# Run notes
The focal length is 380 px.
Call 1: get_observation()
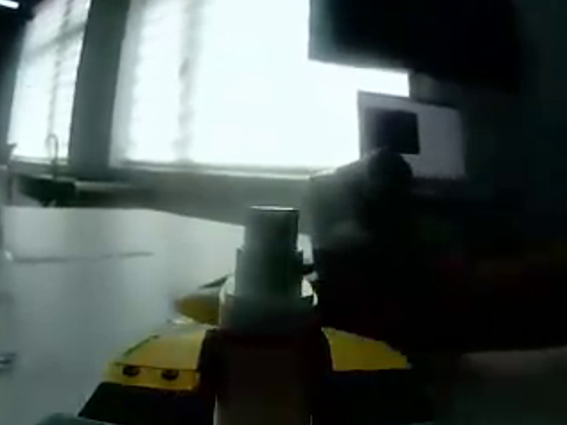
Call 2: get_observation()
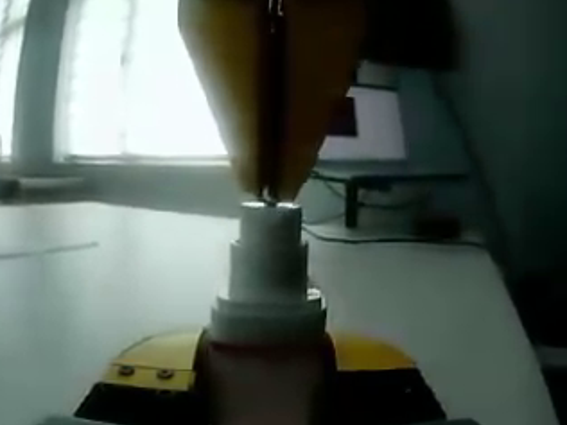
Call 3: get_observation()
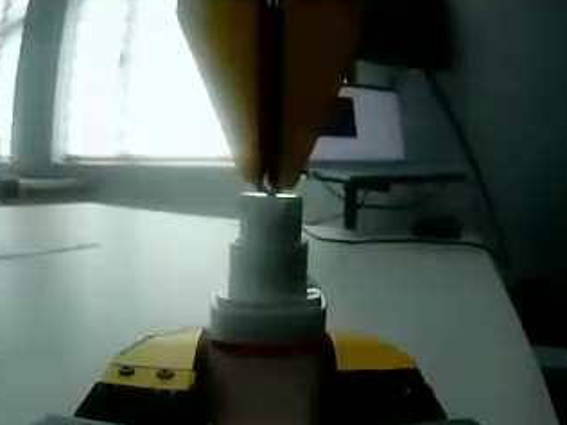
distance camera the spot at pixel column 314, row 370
0.09 metres.
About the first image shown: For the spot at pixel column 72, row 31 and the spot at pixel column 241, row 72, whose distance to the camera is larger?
The spot at pixel column 72, row 31.
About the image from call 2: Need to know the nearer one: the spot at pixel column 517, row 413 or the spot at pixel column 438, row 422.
The spot at pixel column 438, row 422.
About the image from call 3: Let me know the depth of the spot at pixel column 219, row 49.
0.09 metres.
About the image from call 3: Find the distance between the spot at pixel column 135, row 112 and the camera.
1.69 metres.
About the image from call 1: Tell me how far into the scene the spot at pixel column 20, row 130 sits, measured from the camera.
3.04 metres.
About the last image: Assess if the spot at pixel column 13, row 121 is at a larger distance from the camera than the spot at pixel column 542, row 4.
Yes.
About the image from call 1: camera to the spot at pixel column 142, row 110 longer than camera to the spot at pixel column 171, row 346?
Yes.
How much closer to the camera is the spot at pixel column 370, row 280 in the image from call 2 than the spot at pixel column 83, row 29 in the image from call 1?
2.02 metres.
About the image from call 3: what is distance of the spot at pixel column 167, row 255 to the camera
0.53 metres.
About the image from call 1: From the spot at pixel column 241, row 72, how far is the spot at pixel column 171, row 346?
1.67 metres.
